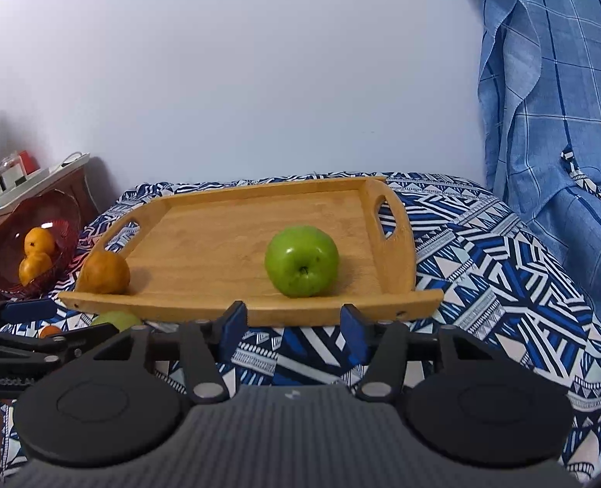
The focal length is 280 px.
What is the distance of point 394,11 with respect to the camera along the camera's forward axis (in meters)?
0.383

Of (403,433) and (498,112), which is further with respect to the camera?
(498,112)

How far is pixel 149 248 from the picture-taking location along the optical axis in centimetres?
33.1

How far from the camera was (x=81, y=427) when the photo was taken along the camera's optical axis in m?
0.035

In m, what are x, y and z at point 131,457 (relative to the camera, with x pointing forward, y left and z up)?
(0.033, 0.029, -0.038)

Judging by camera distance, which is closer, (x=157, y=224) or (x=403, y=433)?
(x=403, y=433)

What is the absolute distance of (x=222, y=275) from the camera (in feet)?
0.884

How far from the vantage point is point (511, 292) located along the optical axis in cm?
21.8

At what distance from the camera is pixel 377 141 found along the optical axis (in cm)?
53.5

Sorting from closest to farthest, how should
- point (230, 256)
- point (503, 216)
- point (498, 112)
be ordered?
point (230, 256)
point (503, 216)
point (498, 112)

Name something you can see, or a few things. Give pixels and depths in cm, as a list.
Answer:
- orange (106, 272): 22.4 cm
- green apple (302, 261): 20.0 cm

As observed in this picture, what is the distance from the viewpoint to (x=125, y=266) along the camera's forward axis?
24.5 cm

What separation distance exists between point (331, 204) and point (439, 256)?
15.6 centimetres

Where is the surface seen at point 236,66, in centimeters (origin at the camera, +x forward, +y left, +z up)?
(47.6, 12.4, 34.6)

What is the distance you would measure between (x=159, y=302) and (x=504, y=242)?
37.7cm

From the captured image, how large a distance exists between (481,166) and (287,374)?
59.6 cm

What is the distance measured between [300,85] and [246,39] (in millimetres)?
143

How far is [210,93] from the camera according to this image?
51.0cm
